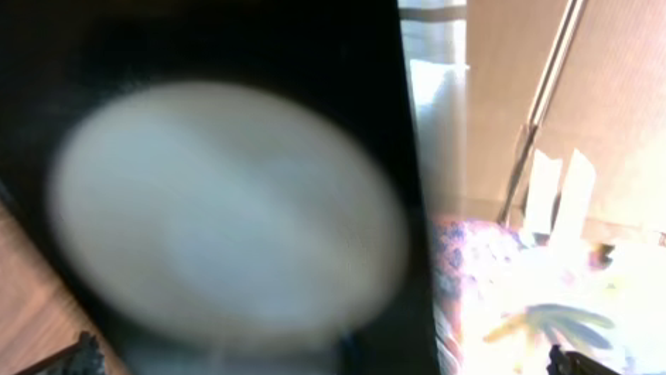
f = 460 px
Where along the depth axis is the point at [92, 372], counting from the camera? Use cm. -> 8.8
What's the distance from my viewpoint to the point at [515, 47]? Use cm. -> 80.2
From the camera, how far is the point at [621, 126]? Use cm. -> 83.0
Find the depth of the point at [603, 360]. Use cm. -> 108.6
